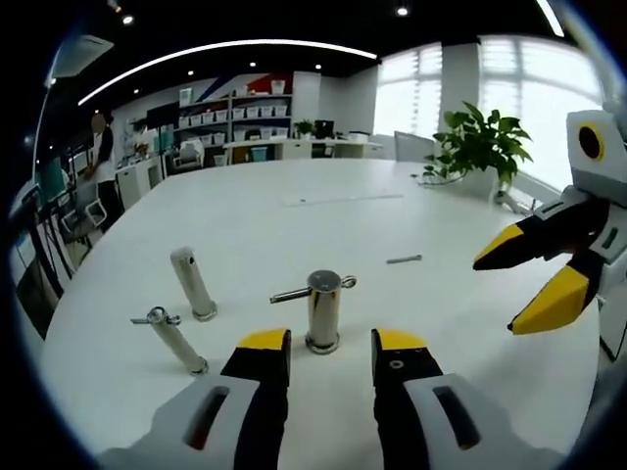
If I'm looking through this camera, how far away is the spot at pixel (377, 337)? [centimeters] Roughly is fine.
9
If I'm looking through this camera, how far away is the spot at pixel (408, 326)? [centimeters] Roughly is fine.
16
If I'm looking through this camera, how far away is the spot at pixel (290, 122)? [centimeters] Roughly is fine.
446
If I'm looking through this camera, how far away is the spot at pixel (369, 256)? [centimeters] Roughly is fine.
26
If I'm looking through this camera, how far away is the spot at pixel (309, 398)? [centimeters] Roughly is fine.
11
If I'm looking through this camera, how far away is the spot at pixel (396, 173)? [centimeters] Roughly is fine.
76
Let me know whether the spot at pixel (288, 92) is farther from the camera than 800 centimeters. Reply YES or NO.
NO
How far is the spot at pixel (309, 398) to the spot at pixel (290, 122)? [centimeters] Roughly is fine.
534
